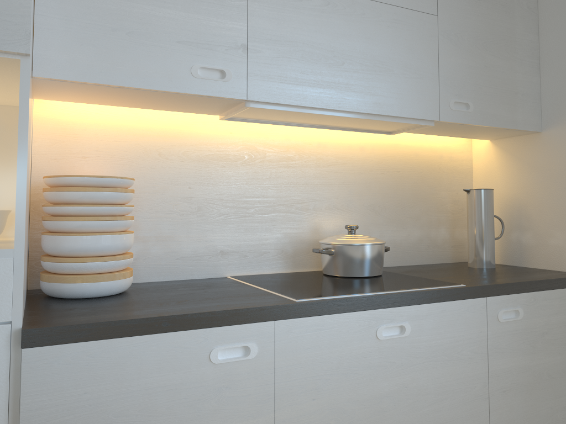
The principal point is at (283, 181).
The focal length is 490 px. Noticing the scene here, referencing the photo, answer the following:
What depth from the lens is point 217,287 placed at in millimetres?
1613

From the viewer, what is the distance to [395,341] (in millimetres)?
1487

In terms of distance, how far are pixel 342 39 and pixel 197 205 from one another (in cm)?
80

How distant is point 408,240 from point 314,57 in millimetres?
1059

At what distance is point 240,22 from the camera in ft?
5.03

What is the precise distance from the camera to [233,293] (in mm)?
1505

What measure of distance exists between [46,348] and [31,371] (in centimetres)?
5

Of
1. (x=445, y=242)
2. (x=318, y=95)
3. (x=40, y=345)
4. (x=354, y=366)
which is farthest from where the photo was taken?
(x=445, y=242)

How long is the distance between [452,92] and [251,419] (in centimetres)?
139

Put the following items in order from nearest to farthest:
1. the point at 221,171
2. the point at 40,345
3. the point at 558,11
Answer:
the point at 40,345
the point at 221,171
the point at 558,11

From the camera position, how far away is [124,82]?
1365 mm

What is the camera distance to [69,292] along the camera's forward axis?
1.38m

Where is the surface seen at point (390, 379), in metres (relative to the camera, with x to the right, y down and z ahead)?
(0.32, 0.60, 1.47)

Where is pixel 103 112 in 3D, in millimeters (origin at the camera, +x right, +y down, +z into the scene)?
(-628, -240, 1706)

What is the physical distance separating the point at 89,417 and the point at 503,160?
203 cm

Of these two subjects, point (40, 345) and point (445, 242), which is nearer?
point (40, 345)

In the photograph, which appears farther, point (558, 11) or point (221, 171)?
point (558, 11)

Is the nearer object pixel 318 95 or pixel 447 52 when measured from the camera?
pixel 318 95

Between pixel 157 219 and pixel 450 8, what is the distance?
1.40 meters

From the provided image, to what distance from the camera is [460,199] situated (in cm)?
245

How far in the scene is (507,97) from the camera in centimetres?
207

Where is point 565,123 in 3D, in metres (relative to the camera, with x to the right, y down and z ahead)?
(1.19, -0.24, 2.06)

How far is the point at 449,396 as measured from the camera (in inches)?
61.8
